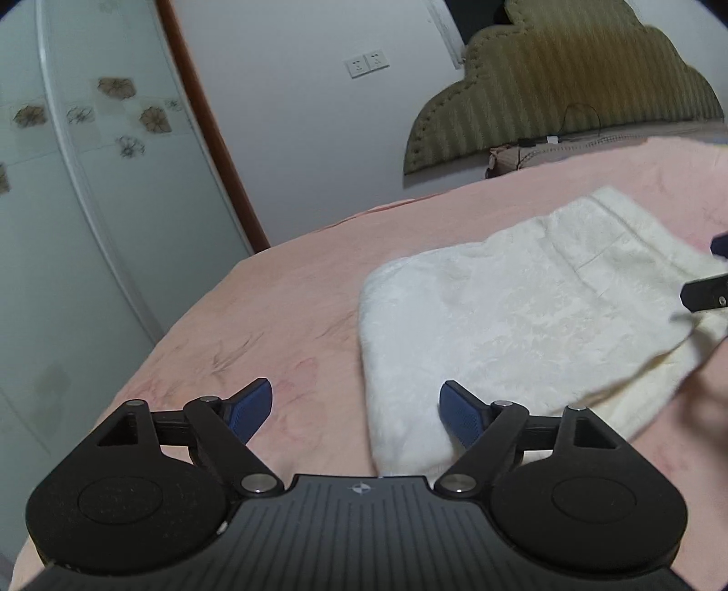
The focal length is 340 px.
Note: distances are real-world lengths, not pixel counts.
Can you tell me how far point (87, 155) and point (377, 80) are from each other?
117.4 cm

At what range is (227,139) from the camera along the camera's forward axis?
1415 millimetres

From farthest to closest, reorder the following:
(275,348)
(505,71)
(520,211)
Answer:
(505,71), (520,211), (275,348)

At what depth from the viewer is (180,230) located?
1.120 metres

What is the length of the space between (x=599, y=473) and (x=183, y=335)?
530 millimetres

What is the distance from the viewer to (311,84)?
4.188ft

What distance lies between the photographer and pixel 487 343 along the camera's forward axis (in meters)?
0.212

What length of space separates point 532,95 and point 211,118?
147.5cm

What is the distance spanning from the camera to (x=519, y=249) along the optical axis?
29.0 centimetres

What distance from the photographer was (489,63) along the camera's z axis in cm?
110.5

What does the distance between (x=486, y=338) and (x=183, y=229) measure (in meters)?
1.216

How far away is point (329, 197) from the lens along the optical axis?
1.528 meters

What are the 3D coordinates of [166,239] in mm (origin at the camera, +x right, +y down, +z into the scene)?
(-659, -246, 1036)

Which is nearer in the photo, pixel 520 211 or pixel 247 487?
pixel 247 487

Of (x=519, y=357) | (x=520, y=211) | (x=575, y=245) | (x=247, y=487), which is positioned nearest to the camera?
(x=247, y=487)

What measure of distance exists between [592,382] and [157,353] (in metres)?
0.518

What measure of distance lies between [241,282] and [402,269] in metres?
0.400

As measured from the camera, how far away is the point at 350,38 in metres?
1.158

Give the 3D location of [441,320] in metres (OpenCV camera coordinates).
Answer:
(0.060, 0.007, 0.244)

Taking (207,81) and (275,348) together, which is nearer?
(275,348)

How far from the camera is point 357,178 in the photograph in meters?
1.472

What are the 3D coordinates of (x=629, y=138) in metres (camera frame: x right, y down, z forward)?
(1.164, -0.738, 0.986)

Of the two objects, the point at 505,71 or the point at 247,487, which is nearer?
the point at 247,487
